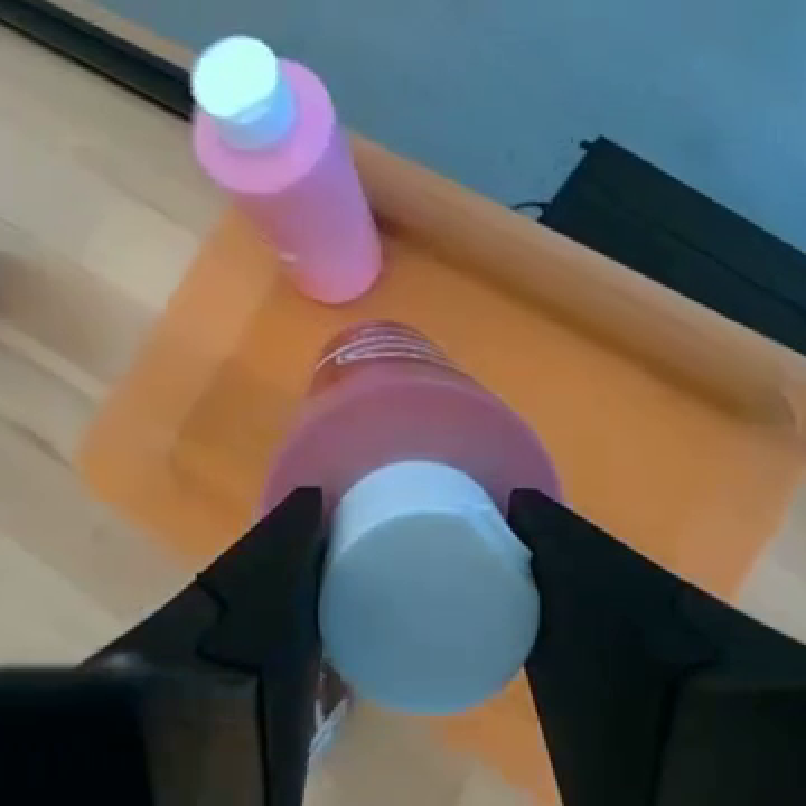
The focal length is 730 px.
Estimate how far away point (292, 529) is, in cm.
8.9
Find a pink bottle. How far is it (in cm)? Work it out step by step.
Pixel: (272, 142)
Opposite edges: (240, 206), (340, 127)
Size in the image = sqrt((340 - 240)**2 + (206 - 127)**2) = 127 px
Actual size ~ 4.3 cm
Depth = focal length * actual size / size in the image = 730 * 4.3 / 127 = 24.7 cm
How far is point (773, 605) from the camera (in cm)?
31.7
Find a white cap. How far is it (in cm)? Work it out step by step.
Pixel: (430, 589)
Opposite edges: (326, 571), (538, 606)
Size in the image = sqrt((538 - 326)**2 + (606 - 571)**2) = 215 px
Actual size ~ 2.6 cm
Depth = focal length * actual size / size in the image = 730 * 2.6 / 215 = 8.8 cm
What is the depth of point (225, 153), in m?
0.237
